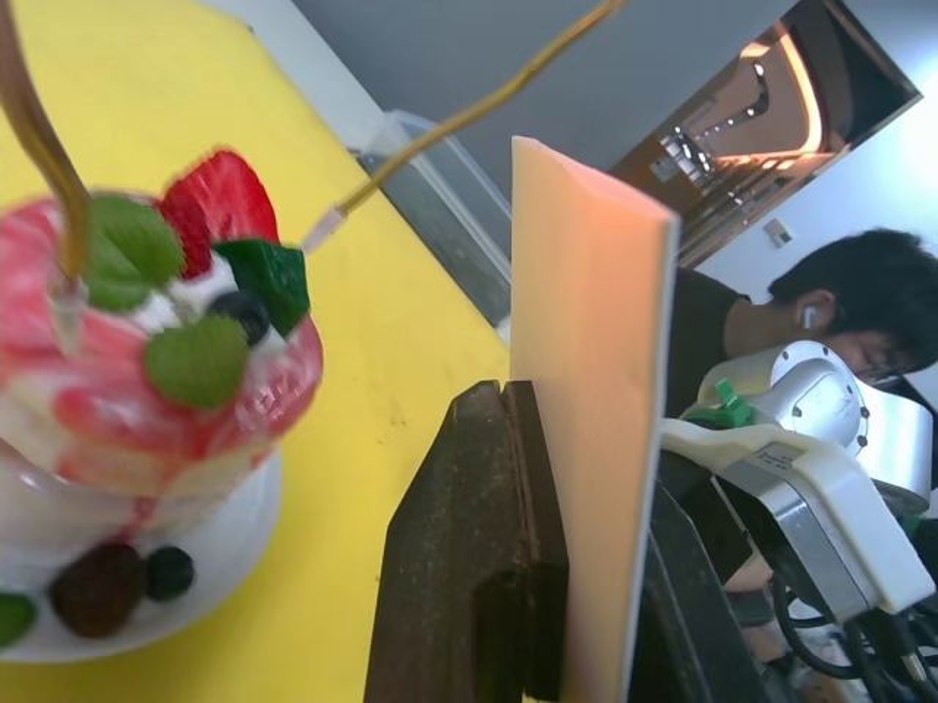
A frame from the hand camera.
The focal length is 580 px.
<question>Does the green leaf seen at (194, 362) fit in 0.009 metres of space side to side? Yes or no?</question>
<answer>no</answer>
<question>How far does the dark berry seen at (170, 570) sit from the red berry seen at (181, 208)? Tell me briefly.</question>
<answer>Roughly 0.087 metres in a straight line.</answer>
<question>At what distance from the camera does the green leaf seen at (194, 362) appear? Tell me briefly.</question>
<answer>Roughly 0.113 metres.</answer>
